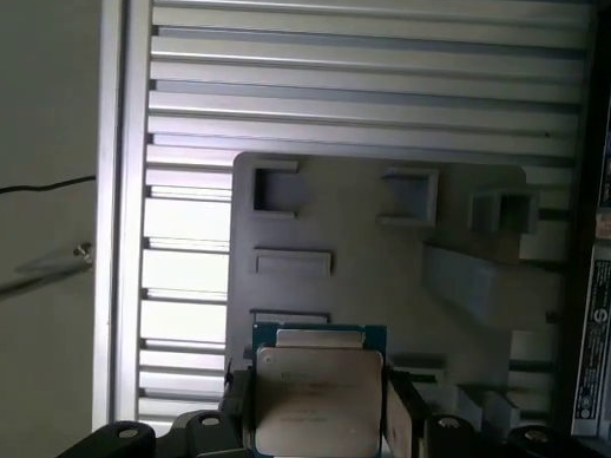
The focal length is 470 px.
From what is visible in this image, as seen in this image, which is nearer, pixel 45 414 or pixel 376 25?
pixel 376 25

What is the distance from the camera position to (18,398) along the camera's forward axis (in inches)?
46.51

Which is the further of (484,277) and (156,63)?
(156,63)

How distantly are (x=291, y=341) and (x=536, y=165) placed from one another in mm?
281

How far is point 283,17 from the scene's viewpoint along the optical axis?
34.8 cm

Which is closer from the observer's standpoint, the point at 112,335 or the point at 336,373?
the point at 336,373

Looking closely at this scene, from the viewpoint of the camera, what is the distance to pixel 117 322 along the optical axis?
14.01 inches

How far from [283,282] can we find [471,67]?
211 millimetres

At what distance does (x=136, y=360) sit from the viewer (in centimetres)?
35.6

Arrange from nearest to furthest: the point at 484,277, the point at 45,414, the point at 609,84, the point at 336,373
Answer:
the point at 336,373 < the point at 484,277 < the point at 609,84 < the point at 45,414

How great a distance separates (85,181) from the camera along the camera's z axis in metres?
1.167

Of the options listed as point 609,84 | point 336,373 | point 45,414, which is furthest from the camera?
point 45,414

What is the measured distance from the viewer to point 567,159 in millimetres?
360

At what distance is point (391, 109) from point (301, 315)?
16.8 centimetres

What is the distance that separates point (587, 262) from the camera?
0.346 meters

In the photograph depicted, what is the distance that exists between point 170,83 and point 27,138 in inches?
40.19

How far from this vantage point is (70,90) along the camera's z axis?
45.61 inches

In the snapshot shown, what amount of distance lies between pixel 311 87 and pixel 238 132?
0.209 feet

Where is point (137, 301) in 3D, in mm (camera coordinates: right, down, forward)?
(-131, 56, 354)

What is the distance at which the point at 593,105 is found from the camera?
340 mm

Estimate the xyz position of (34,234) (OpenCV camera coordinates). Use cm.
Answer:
(-70.0, 1.4, 116.4)

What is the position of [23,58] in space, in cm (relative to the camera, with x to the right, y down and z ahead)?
(-71.5, -43.2, 115.0)

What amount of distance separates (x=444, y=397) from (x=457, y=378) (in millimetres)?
18
